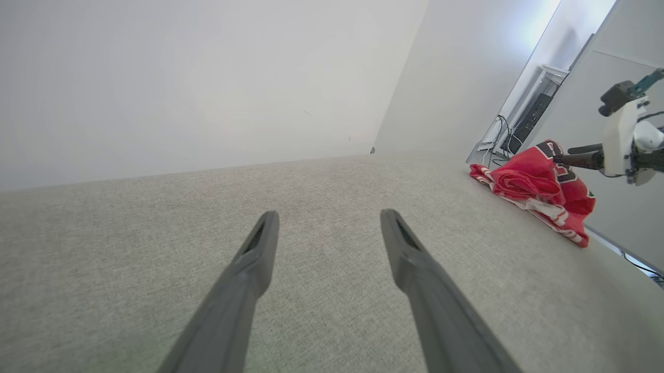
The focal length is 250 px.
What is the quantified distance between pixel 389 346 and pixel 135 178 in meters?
0.252

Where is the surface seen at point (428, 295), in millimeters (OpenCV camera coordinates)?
(26, 27, 69)

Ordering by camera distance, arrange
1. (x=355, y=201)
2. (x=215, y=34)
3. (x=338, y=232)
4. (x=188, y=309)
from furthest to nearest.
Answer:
1. (x=215, y=34)
2. (x=355, y=201)
3. (x=338, y=232)
4. (x=188, y=309)

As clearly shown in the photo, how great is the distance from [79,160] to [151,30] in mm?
199

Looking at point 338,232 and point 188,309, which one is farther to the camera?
point 338,232

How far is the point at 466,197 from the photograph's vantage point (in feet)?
1.227

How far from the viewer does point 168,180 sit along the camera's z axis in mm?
236

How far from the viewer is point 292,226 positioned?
0.220 metres

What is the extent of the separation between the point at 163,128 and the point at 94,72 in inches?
4.02

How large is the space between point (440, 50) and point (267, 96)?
2.024 ft

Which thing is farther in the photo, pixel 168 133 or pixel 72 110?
pixel 168 133

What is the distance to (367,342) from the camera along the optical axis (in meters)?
0.151

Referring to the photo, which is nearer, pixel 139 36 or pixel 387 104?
pixel 139 36

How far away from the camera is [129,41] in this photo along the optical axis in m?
0.294

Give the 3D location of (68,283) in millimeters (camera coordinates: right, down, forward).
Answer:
(-148, 47, 132)

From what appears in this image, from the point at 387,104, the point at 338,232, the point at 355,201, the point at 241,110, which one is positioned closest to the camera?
the point at 338,232

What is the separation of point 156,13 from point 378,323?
16.30 inches

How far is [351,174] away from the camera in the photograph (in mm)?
342

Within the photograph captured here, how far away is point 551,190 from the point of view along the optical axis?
1.280 ft

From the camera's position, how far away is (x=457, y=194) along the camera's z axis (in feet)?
1.244

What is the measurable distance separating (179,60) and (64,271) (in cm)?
31.2

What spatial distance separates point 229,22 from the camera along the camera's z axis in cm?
34.7

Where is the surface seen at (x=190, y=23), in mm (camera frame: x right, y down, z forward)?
(-188, -230, 321)
